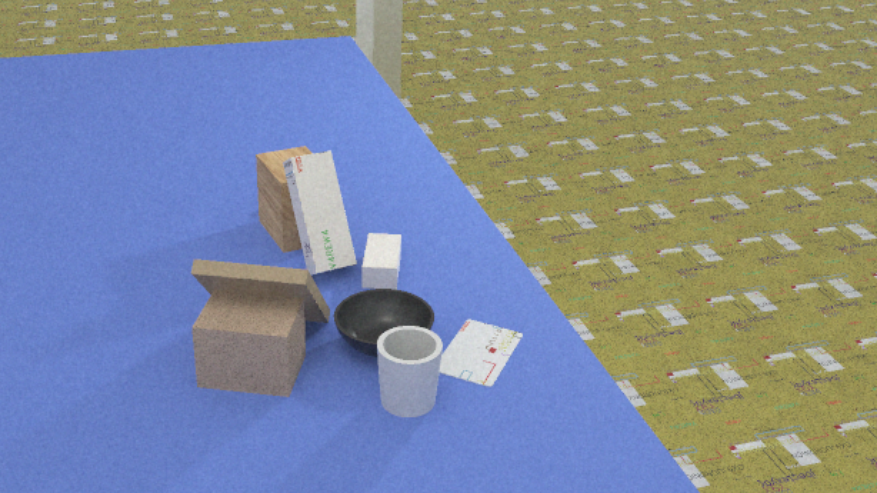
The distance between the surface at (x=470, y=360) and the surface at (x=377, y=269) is 14 cm.
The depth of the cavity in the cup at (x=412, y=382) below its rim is 5 cm.
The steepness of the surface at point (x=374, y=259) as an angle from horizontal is 1 deg.
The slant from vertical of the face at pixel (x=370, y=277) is 0 deg.
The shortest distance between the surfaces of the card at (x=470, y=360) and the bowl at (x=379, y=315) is 2 cm.
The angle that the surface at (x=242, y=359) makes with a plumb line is 0 deg.
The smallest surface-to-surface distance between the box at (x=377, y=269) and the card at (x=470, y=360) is 8 cm.
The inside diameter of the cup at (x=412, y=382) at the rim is 4 cm.
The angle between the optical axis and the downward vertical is 60 deg.
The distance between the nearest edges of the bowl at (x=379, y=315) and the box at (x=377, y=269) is 5 cm.
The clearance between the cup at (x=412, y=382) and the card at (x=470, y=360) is 2 cm.
